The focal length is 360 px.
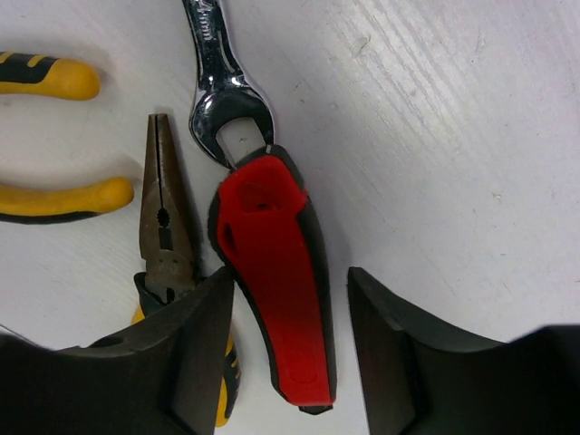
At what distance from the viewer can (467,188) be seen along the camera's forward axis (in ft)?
0.440

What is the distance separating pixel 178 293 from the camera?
148mm

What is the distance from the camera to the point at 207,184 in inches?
5.27

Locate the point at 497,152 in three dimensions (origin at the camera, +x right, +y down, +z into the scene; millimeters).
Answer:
(73, -24, 127)

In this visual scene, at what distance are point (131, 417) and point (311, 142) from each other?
0.096m

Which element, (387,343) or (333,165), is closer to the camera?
(387,343)

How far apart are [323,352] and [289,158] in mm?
83

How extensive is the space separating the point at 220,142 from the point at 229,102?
0.014 metres

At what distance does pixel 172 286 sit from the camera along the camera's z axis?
0.480ft

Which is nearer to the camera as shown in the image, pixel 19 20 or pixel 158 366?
pixel 158 366

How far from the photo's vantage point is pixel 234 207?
0.112 metres

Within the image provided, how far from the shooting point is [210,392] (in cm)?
10.7

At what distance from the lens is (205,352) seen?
0.331 feet

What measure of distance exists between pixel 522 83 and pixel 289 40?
0.253 feet

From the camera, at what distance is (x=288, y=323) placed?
0.141 meters

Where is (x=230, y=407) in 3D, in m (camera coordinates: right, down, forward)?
(-0.033, 0.098, 0.185)

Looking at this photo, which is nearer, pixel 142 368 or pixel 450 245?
pixel 142 368
